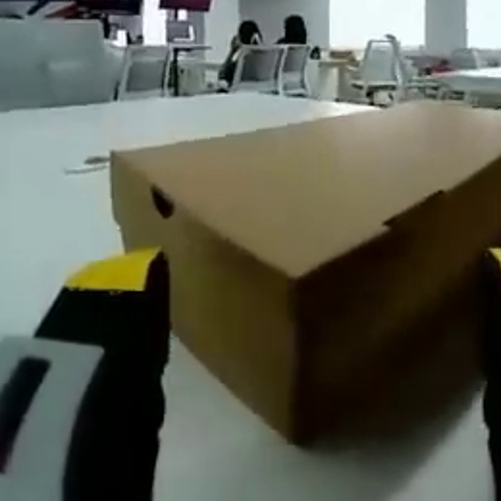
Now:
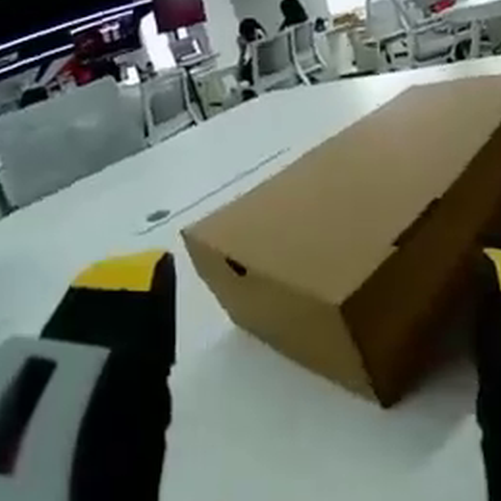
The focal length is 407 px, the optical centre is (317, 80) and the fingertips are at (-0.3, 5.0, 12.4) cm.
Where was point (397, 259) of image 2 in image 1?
[383, 246]
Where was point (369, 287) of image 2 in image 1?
[342, 268]
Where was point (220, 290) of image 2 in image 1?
[128, 223]
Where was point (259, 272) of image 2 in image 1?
[191, 214]
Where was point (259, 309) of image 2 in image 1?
[175, 277]
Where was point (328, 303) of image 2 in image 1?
[281, 274]
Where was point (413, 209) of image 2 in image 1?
[410, 196]
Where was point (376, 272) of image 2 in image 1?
[356, 250]
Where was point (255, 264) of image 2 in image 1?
[189, 204]
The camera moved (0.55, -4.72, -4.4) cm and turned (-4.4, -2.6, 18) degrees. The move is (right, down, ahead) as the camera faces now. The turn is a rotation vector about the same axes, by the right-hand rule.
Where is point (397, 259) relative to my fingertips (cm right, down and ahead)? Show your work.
Same point in image 1: (383, 246)
Lens distortion: too large to triangulate
Depth by eye ~ 17.0 cm
Right of the camera ~ 3.7 cm
Down from the camera ~ 8.1 cm
Offset = (right, down, depth) - fingertips = (3.7, 8.1, 17.0) - (-0.3, 5.0, 12.4) = (4.0, 3.1, 4.6) cm
If I closed now, would that point be between the fingertips? no
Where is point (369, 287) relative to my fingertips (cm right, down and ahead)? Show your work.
Same point in image 1: (342, 268)
Lens distortion: too large to triangulate
Depth by eye ~ 15.6 cm
Right of the camera ~ 2.2 cm
Down from the camera ~ 8.8 cm
Offset = (right, down, depth) - fingertips = (2.2, 8.8, 15.6) - (-0.3, 5.0, 12.4) = (2.5, 3.8, 3.2) cm
If I closed now, would that point be between the fingertips? no
